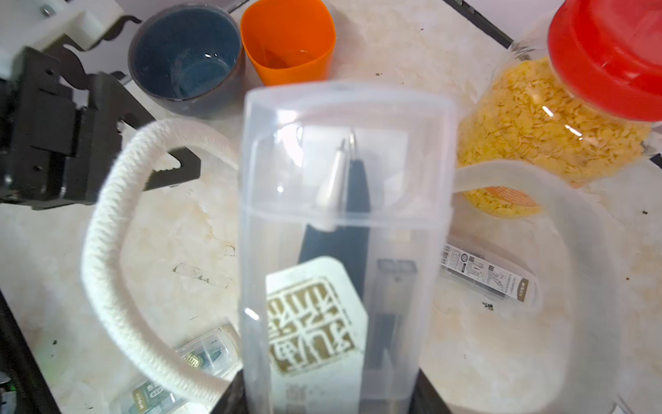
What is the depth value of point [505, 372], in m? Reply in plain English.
From the viewpoint of this photo, point [505, 372] is 0.310 m away.

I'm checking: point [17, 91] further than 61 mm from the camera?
yes

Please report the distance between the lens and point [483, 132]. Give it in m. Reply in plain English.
Relative to the camera, point [483, 132] sits at a depth of 0.294 m.

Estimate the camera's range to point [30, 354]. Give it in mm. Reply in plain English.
Relative to the camera, point [30, 354] sits at a depth of 322 mm.

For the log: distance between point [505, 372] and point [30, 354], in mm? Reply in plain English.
A string stretched from point [505, 372] to point [30, 354] would measure 525 mm.

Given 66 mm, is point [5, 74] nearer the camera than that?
no

